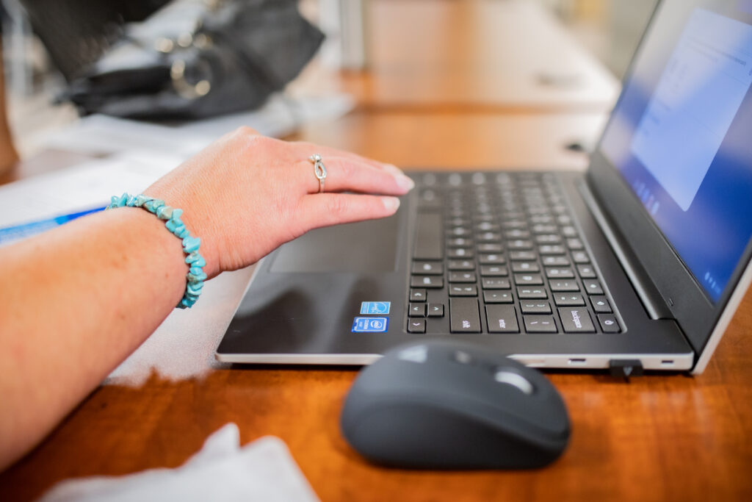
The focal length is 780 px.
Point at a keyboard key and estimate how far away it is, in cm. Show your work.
Location: (429, 237)
Endpoints: (428, 259), (429, 213)
Size in the image = √((429 − 428)² + (259 − 213)²) = 46 px
True size ≈ 3.0 cm
Distance = focal length × true size ÷ size in the image = 780 × 3.0 ÷ 46 = 50.9 cm
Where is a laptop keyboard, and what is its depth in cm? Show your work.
Location: (501, 259)
Endpoints: (417, 223), (615, 308)
Size in the image = √((615 − 417)² + (308 − 223)²) = 215 px
True size ≈ 13.0 cm
Distance = focal length × true size ÷ size in the image = 780 × 13.0 ÷ 215 = 47.2 cm
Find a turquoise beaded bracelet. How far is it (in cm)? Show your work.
Location: (178, 232)
Endpoints: (141, 195), (202, 287)
Size in the image = √((202 − 141)² + (287 − 195)²) = 110 px
True size ≈ 5.9 cm
Distance = focal length × true size ÷ size in the image = 780 × 5.9 ÷ 110 = 41.8 cm
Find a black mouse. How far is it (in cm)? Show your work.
Location: (453, 410)
Endpoints: (345, 401), (568, 419)
Size in the image = √((568 − 345)² + (419 − 401)²) = 224 px
True size ≈ 9.7 cm
Distance = focal length × true size ÷ size in the image = 780 × 9.7 ÷ 224 = 33.8 cm
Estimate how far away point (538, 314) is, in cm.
41.8
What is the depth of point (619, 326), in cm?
40.7
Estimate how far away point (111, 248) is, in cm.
38.8
